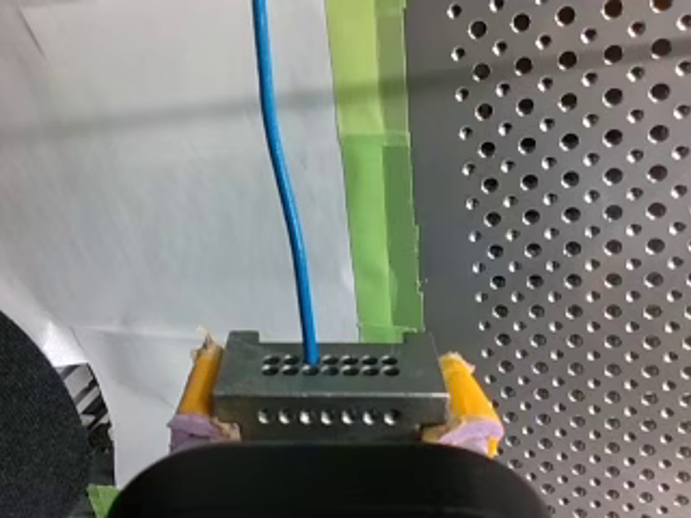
Less than 7 cm from the camera: is that where the point seen at column 327, row 391 is? True or false?
Answer: false
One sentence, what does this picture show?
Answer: A close view of a grey block with holes and a blue cable-like strand, over a surface of white sheeting, green tape and perforated metal.
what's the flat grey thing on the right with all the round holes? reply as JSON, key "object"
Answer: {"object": "perforated metal panel"}
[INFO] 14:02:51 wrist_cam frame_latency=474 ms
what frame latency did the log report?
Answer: The log reported a frame latency of 474 ms.
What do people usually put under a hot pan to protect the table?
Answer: A trivet
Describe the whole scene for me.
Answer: A grey block with rows of small holes sits near the bottom, flanked by yellow-orange pieces with light purple material at their lower ends, and a blue cable-like strand runs up from it. Behind it are white sheet material, a strip of green tape and a perforated metal panel on the right. A dark rounded shape covers the bottom edge, and there's a dark curved object at the lower left.
Where along the depth axis is the spot at column 286, row 421, counting from the camera?
Answer: About 12.1 cm.
How far is the spot at column 480, row 113 from me, looking through this camera?
Answer: Looks like 34.5 cm.
